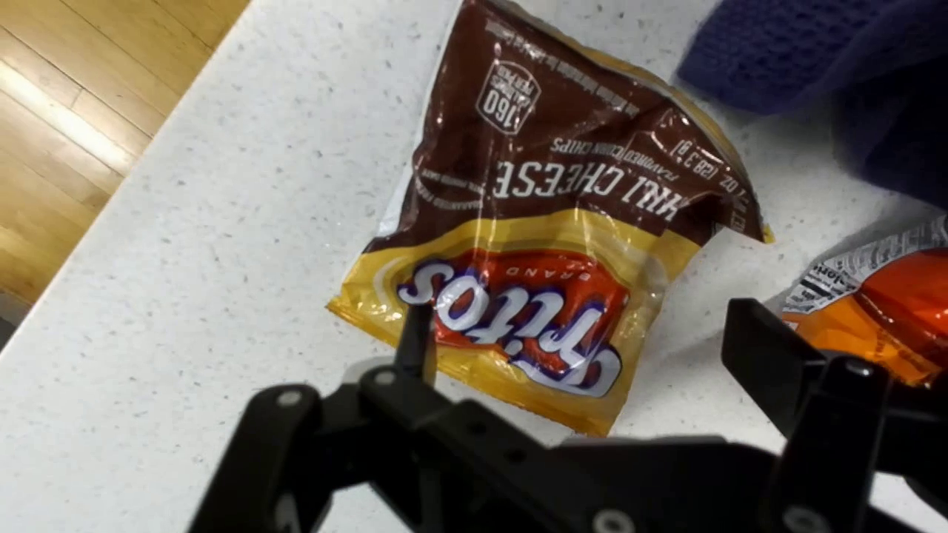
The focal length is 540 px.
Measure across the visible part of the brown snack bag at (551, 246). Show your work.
True span ≈ 12.5 cm
Edges: (480, 388), (641, 69)
Apparent span = √((641 − 480)² + (388 − 69)²) = 357 px
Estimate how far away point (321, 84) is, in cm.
16.6
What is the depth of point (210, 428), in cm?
24.3
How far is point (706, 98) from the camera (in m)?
0.17
